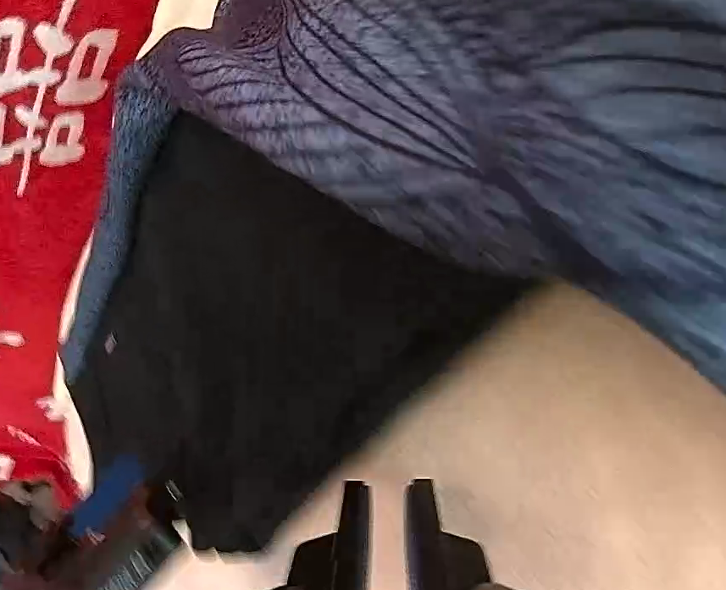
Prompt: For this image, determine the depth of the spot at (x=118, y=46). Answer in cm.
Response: 27.2

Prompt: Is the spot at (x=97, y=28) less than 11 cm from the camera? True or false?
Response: false

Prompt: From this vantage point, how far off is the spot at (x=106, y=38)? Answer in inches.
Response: 10.3

